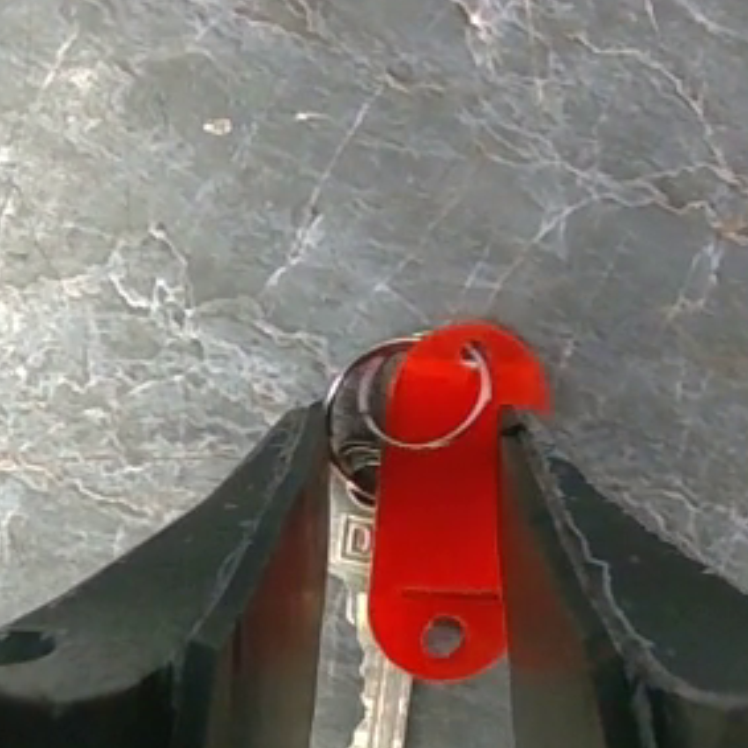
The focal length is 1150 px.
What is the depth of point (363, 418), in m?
0.157
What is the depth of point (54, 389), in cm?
15.9
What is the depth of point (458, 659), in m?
0.155
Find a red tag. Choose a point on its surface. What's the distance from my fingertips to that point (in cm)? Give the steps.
Where the fingertips would meet: at (410, 431), depth ~ 15.0 cm
Red tag: at (432, 582), depth ~ 15.3 cm
Forward = object depth - fingertip depth = 15.3 - 15.0 = 0.3 cm
Right of the fingertips ~ 0.3 cm
Down from the fingertips ~ 2.1 cm
Distance = sqrt(forward**2 + right**2 + down**2) = sqrt(0.3**2 + 0.3**2 + 2.1**2) = 2.1 cm
